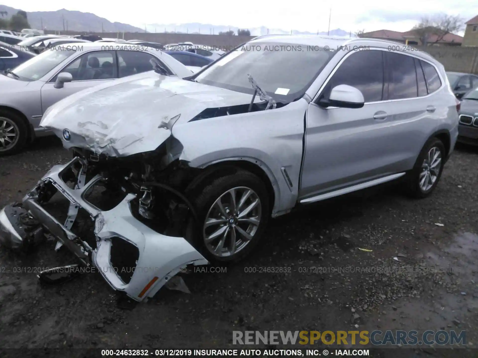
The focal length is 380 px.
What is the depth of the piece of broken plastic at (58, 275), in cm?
289.1
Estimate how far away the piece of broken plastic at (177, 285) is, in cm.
287.1
